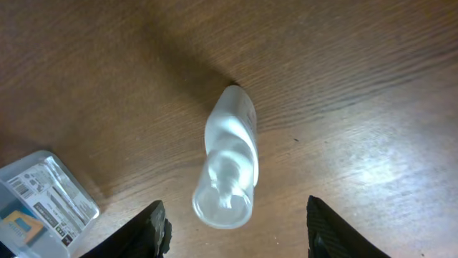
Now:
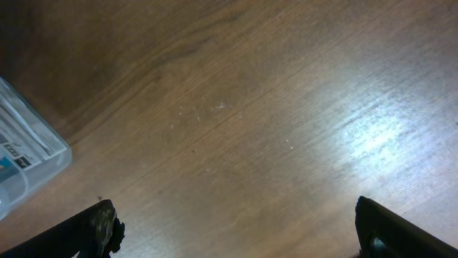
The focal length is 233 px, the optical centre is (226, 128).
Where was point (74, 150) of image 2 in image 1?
[102, 210]
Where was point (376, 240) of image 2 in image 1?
on the gripper
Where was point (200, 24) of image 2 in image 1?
hidden
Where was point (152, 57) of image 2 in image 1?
[175, 161]
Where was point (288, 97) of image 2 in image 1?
[283, 209]
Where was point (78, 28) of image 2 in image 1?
[118, 129]
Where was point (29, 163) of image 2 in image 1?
[71, 239]
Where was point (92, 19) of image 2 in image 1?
[131, 125]
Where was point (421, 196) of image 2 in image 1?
out of view
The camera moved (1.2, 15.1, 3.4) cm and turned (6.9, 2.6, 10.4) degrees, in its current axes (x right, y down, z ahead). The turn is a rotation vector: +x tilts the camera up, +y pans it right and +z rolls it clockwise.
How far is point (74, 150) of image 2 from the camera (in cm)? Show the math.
In image 1: (102, 210)
Lens distortion: small
Without the rotation = (102, 210) rotated by (-6.9, -2.6, -10.4) degrees = (101, 270)
Parallax in y = 270 - 150 = 120 px
Pixels from centre = 270 - 128 = 142 px
Depth = (focal length * move down - pixels from centre * move ahead) / parallax = (233 * 15.1 - 142 * 3.4) / 120 = (3518.3 - 482.8) / 120 = 3035.5 / 120 = 25.3 cm
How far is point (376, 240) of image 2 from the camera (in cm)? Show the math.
In image 1: it moves with the camera, so can't triangulate
Depth by eye: about 8.0 cm
